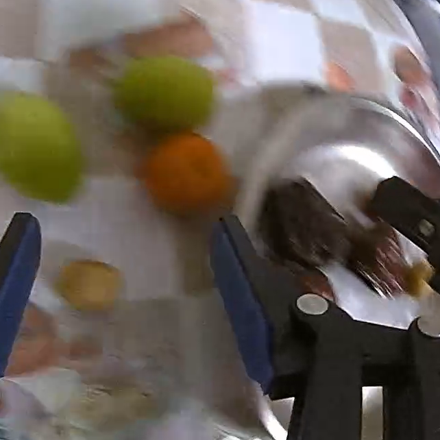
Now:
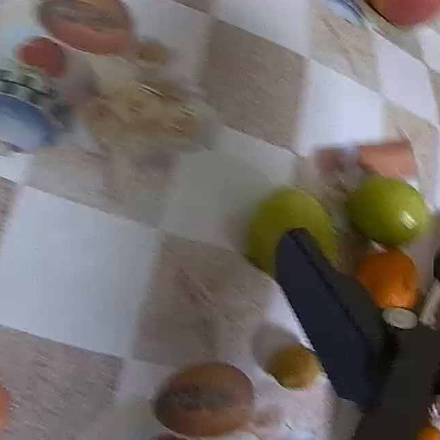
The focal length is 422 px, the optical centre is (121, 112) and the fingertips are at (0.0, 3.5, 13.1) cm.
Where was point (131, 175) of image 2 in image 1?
out of view
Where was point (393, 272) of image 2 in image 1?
[180, 160]
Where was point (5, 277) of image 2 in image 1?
out of view
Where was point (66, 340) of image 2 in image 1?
out of view
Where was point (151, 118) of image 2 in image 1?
out of view
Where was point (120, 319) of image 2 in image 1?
out of view
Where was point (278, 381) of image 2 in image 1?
[75, 305]
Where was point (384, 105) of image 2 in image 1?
out of view
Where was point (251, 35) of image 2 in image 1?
out of view
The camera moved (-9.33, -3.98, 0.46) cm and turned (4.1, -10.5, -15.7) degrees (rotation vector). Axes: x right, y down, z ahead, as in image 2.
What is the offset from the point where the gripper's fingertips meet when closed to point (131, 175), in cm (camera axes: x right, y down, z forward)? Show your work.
In image 1: out of view, so can't triangulate
Estimated depth ≈ 19.9 cm
Right of the camera = (x - centre x) × depth / focal length = (131 - 121) × 19.9 / 422 = 0.5 cm
Down from the camera = (y - centre y) × depth / focal length = (175 - 112) × 19.9 / 422 = 3.0 cm
From the fingertips = (right, down, depth) - fingertips = (0.5, 3.0, 19.9) - (0.0, 3.5, 13.1) = (0.5, -0.5, 6.8) cm
Would the fingertips close on that exact spot? no
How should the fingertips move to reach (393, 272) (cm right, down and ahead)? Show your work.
In image 1: (180, 160)
Lens distortion: too large to triangulate
Estimated depth ≈ 17.9 cm
Right of the camera ≈ 14.5 cm
Down from the camera ≈ 8.5 cm
From the fingertips = (right, down, depth) - fingertips = (14.5, 8.5, 17.9) - (0.0, 3.5, 13.1) = (14.5, 5.0, 4.8) cm
Would the fingertips close on that exact spot? no
